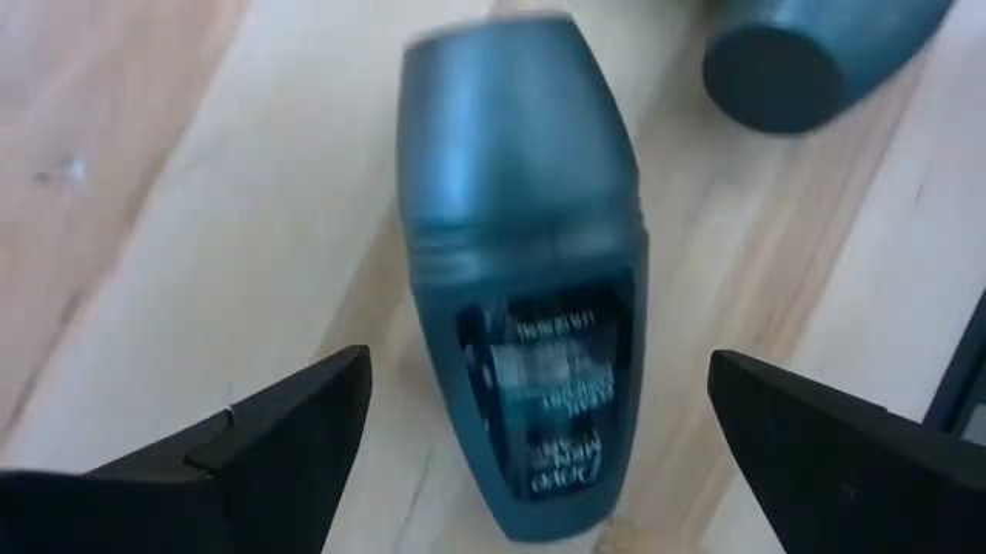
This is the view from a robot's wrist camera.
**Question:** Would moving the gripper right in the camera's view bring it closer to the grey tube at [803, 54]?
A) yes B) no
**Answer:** A

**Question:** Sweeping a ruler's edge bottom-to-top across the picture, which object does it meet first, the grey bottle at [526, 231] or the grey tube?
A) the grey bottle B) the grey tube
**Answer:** A

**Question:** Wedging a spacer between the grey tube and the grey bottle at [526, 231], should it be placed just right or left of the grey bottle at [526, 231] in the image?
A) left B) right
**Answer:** B

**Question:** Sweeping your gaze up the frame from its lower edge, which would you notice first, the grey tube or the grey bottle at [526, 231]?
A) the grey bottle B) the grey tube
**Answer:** A

